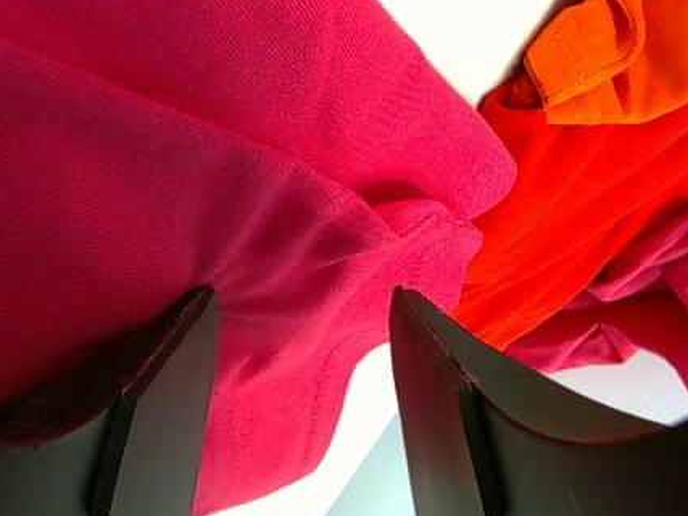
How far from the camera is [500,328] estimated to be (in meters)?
0.320

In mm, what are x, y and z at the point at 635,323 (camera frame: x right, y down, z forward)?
(165, 36, 375)

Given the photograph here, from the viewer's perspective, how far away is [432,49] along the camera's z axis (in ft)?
0.563

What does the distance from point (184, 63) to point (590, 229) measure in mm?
226

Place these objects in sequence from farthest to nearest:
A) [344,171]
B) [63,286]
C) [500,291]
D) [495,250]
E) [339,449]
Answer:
[339,449]
[500,291]
[495,250]
[344,171]
[63,286]

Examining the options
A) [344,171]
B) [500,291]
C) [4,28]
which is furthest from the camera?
[500,291]

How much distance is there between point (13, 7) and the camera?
7.9 centimetres

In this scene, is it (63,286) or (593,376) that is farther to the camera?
(593,376)

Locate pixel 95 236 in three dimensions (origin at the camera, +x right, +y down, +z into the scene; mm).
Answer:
(-43, -4, 108)

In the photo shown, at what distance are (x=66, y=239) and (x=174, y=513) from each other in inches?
1.95

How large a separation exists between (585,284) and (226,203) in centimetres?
24.8

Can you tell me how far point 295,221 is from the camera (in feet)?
0.464

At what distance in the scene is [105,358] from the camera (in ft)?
0.318

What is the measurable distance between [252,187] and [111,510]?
0.228ft

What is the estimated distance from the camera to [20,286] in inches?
3.98

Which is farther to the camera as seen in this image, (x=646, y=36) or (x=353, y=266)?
(x=646, y=36)

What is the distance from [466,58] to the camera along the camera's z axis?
192 millimetres

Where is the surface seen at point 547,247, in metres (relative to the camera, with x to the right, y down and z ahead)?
(0.087, -0.005, 0.280)

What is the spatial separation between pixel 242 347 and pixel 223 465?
4.8 cm

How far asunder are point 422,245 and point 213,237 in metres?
0.074

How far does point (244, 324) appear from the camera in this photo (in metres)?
0.160

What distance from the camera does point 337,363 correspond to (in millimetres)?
211

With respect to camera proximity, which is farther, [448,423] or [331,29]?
[331,29]
